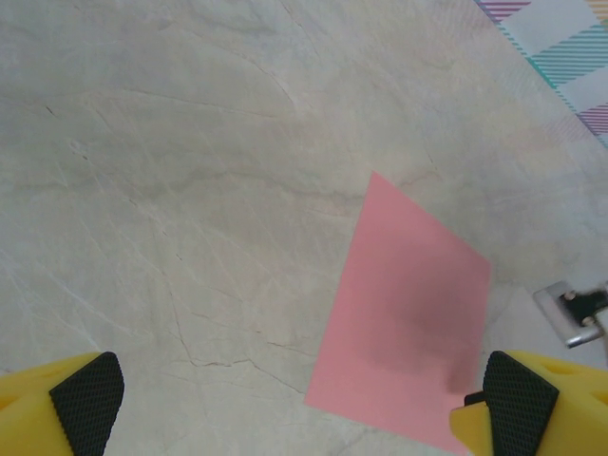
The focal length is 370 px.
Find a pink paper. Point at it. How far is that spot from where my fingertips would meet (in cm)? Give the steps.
Where the fingertips would meet: at (301, 370), depth ≈ 9.3 cm
Pink paper: at (397, 361), depth ≈ 30.0 cm
Forward = object depth - fingertip depth = 30.0 - 9.3 = 20.7 cm
Right of the fingertips ≈ 7.9 cm
Down from the fingertips ≈ 7.2 cm
Distance = √(forward² + right² + down²) = √(20.7² + 7.9² + 7.2²) = 23.3 cm
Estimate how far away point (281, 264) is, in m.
0.252
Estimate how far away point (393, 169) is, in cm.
33.1
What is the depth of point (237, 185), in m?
0.242
